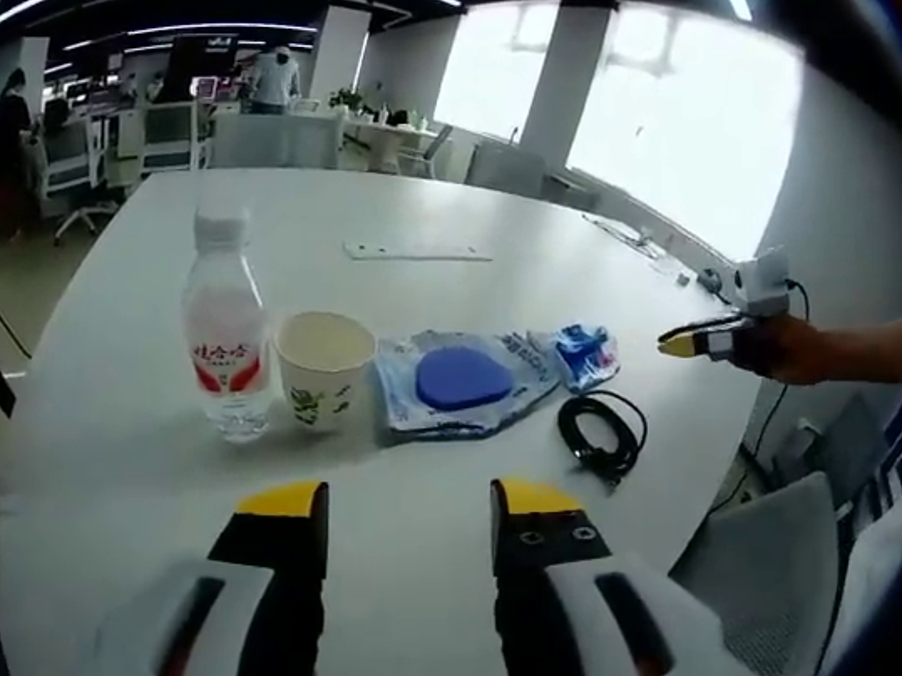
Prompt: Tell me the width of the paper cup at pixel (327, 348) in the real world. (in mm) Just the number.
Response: 61

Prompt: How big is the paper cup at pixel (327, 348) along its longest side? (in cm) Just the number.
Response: 9.1

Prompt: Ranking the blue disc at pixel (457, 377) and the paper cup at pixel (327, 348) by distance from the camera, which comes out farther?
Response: blue disc

